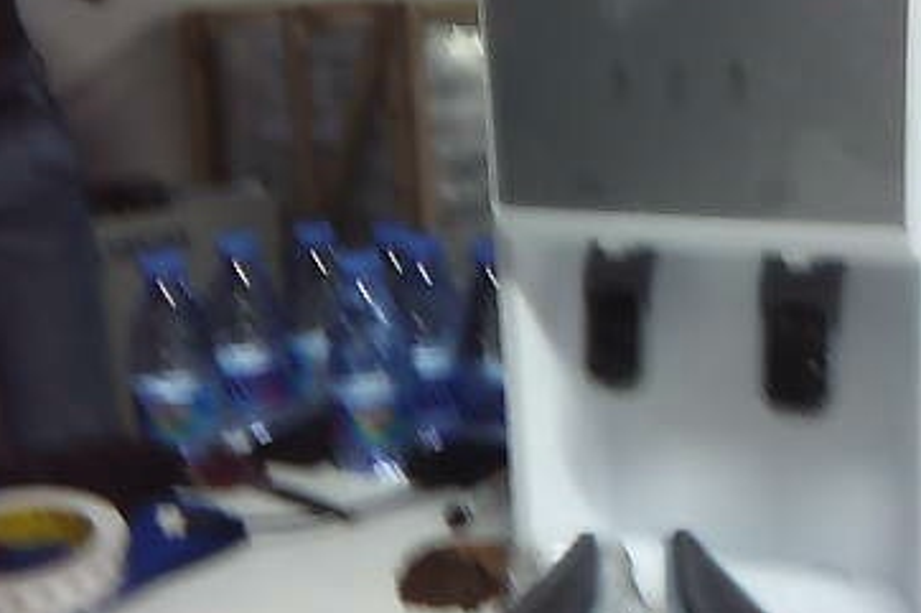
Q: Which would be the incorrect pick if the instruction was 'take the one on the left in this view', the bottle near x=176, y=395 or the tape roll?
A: The bottle.
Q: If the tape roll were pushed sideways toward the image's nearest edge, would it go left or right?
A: Left.
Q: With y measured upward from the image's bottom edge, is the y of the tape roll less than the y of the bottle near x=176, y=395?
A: Yes.
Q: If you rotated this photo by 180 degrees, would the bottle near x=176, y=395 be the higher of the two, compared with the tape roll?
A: No.
